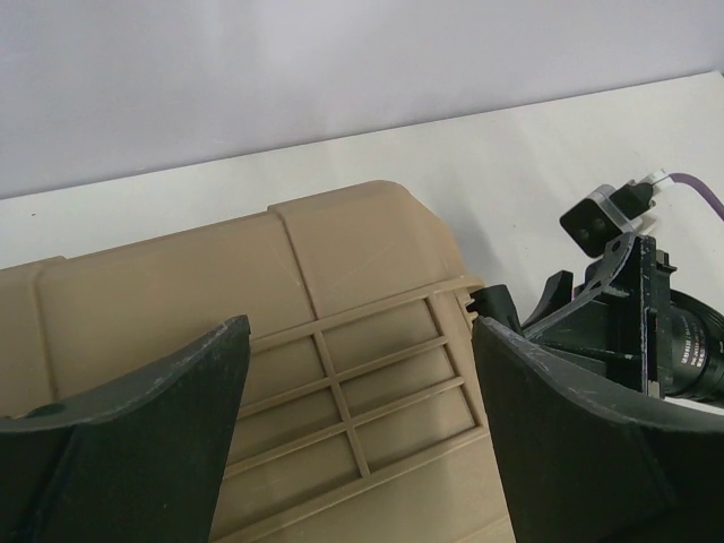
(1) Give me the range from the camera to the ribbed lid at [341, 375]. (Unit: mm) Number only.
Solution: 156
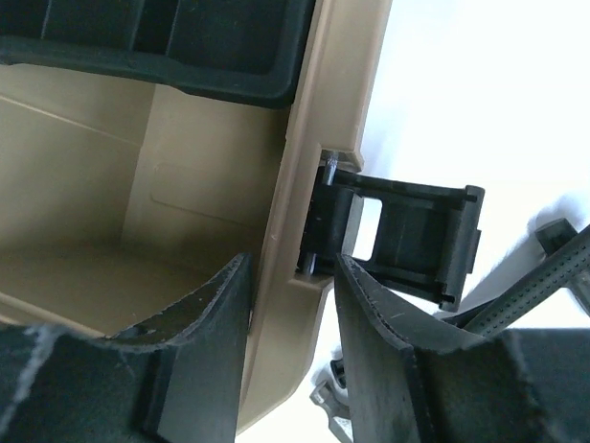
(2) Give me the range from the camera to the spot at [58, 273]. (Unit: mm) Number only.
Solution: 234
